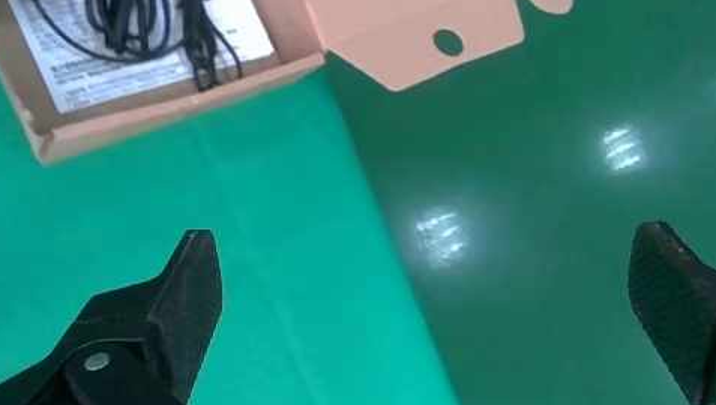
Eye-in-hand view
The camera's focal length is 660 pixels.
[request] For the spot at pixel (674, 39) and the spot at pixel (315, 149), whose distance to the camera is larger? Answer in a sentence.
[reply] When the spot at pixel (674, 39) and the spot at pixel (315, 149) are compared by camera distance, the farther is the spot at pixel (674, 39).
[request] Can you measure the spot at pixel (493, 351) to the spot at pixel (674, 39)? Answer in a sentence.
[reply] distance from the spot at pixel (493, 351) to the spot at pixel (674, 39) is roughly 45.0 cm
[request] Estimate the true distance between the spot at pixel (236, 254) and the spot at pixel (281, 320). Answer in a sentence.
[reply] distance from the spot at pixel (236, 254) to the spot at pixel (281, 320) is roughly 5.4 cm
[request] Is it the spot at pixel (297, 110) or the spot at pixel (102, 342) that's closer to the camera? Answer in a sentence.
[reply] Of the spot at pixel (297, 110) and the spot at pixel (102, 342), the one in front from the camera's view is the spot at pixel (102, 342).
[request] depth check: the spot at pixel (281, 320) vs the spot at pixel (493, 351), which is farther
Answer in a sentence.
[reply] Seen from the camera, of the spot at pixel (281, 320) and the spot at pixel (493, 351) the further one is the spot at pixel (493, 351).
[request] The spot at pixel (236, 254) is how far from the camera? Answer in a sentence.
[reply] The camera is separated from the spot at pixel (236, 254) by 43.3 cm.
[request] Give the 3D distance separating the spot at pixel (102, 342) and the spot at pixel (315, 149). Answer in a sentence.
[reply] Going straight from the spot at pixel (102, 342) to the spot at pixel (315, 149) covers 37.8 cm.
